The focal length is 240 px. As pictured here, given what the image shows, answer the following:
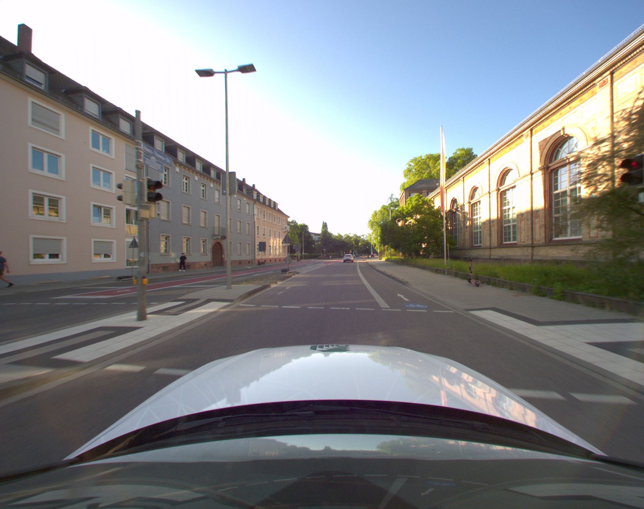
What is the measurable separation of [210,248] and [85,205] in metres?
14.2

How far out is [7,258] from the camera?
12.5 metres

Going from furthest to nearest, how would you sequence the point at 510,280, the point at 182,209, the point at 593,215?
the point at 182,209
the point at 510,280
the point at 593,215

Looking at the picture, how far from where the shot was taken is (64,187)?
51.6 ft

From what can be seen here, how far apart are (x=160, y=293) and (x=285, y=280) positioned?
5.91 metres

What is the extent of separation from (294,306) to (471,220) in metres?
24.0

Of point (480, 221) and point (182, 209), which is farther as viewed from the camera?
point (182, 209)

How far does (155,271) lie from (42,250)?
8.32m

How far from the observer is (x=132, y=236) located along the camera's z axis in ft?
67.2

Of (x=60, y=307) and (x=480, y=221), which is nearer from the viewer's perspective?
(x=60, y=307)

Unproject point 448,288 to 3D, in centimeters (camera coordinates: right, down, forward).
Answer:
(516, 149, 1022)

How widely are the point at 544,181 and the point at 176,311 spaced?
20.3 m

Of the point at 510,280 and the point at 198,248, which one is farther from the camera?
the point at 198,248

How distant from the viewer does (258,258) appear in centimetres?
4488

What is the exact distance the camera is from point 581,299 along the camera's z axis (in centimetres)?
631

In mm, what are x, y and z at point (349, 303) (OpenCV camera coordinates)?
(733, 1542, 7501)

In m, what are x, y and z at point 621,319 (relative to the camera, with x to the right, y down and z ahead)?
(5.98, 1.33, 4.88)

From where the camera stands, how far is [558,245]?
13.8m

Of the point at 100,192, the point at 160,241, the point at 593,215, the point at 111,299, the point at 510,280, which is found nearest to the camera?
the point at 593,215

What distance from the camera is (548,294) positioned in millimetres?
7283

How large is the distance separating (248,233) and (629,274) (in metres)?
41.3

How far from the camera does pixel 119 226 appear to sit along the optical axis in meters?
19.2

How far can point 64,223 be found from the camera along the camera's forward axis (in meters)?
15.7
